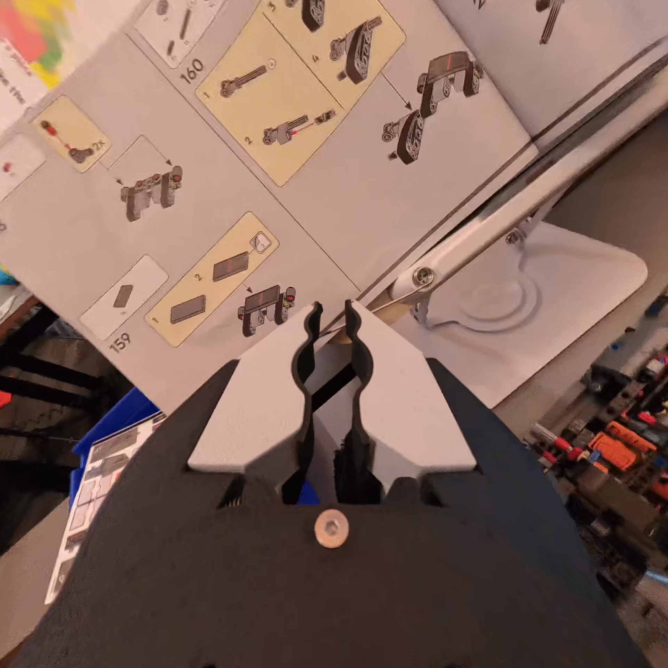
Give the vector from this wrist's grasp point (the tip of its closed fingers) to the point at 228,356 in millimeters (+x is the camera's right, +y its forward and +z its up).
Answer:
(-61, 10, -28)

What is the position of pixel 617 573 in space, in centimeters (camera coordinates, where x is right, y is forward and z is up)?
(16.5, 16.3, -13.9)

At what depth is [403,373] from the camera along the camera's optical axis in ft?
0.292

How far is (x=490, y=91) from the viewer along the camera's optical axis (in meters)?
0.135

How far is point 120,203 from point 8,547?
8.411ft

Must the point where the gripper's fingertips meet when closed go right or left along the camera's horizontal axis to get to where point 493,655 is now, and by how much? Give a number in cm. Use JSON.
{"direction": "right", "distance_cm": 2.1}

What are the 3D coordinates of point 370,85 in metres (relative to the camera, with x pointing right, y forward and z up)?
(0.018, 0.139, 0.123)

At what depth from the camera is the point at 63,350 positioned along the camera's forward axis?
278.3 centimetres

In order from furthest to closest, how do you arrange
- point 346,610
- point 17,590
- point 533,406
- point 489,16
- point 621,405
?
point 17,590, point 533,406, point 621,405, point 489,16, point 346,610

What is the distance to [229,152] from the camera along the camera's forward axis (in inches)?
5.91

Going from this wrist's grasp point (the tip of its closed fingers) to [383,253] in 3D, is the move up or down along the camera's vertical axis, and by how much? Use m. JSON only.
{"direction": "up", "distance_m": 0.029}

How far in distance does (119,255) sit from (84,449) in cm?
34.1

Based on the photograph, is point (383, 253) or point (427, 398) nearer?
point (427, 398)

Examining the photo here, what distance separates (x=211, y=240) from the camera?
6.12 inches

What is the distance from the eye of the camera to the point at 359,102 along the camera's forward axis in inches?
5.55

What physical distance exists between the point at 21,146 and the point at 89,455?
0.347 m

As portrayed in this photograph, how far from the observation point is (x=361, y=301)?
16.0 cm

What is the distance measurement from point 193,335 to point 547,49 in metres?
0.218

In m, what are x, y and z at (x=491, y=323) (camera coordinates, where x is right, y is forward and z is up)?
(0.164, 0.291, 0.011)

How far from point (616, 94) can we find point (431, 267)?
10.4cm

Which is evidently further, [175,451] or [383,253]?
[383,253]

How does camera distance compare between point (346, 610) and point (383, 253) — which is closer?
point (346, 610)

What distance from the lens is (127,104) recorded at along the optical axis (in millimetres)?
147

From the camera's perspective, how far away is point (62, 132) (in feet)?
0.478

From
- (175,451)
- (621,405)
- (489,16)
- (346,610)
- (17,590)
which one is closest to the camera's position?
(346,610)

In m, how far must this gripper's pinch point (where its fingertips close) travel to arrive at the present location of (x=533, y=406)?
0.216

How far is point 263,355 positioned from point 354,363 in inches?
1.41
